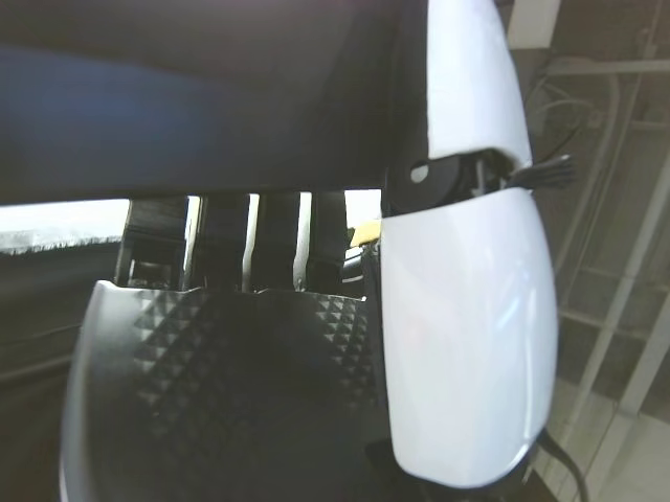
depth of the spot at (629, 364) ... 2.08 m.
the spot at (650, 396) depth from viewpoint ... 2.13 m.
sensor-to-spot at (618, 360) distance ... 2.11 m.
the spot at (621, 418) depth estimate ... 2.16 m.
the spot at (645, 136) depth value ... 1.82 m.
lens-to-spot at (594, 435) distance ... 2.28 m.
